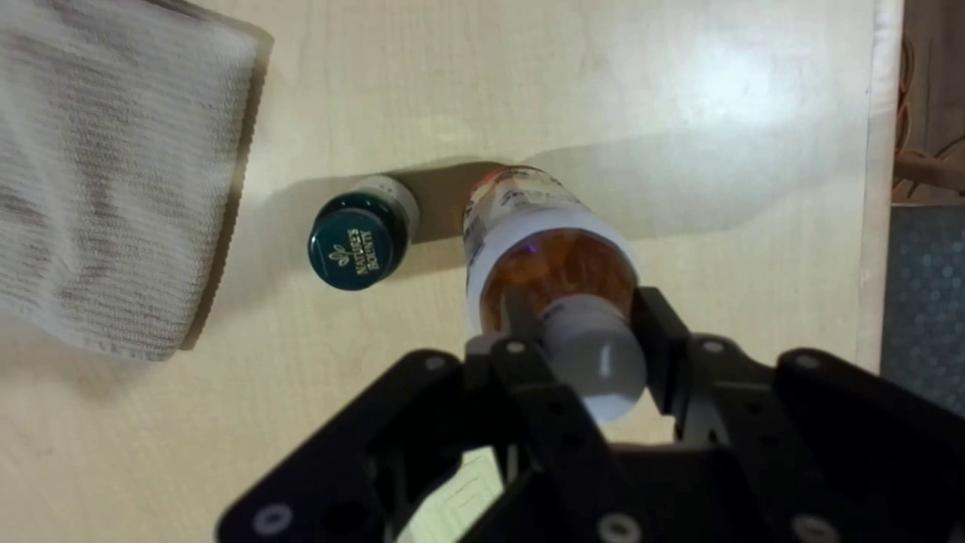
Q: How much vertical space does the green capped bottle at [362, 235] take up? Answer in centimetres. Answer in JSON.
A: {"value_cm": 10.9}
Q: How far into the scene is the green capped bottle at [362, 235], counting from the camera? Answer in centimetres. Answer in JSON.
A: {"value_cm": 26.3}
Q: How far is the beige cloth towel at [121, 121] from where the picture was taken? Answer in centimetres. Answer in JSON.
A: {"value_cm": 33.5}
